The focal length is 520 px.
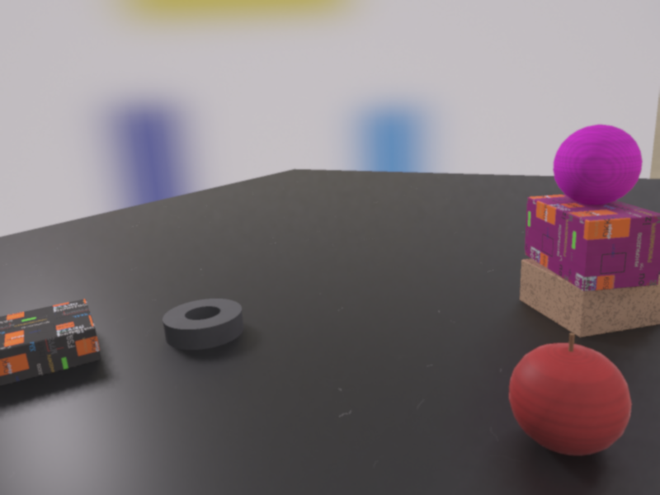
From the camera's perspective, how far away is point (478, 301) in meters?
0.51

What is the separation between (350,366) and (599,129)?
273mm

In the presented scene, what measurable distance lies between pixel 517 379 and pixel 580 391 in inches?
1.34

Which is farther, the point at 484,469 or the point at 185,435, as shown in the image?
the point at 185,435

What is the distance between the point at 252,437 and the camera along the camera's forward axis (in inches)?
12.69

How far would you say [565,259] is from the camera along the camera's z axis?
17.04 inches

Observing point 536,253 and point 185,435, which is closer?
point 185,435

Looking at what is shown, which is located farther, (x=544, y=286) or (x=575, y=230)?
(x=544, y=286)

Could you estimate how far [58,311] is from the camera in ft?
1.53

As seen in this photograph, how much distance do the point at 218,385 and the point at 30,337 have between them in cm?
16.1

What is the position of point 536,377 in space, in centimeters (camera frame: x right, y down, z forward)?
(11.1, 7.0, 28.1)

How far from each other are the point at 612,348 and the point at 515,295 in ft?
0.41

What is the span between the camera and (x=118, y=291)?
59.9 centimetres

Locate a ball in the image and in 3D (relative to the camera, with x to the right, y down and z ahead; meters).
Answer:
(597, 164), at (0.209, -0.065, 0.409)

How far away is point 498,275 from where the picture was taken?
57.7cm

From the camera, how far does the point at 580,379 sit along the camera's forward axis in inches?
10.61

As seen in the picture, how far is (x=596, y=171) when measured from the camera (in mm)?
410

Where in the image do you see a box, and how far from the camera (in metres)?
(587, 304), 0.418 metres

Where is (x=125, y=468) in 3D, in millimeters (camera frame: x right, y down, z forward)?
(-118, 127, 302)
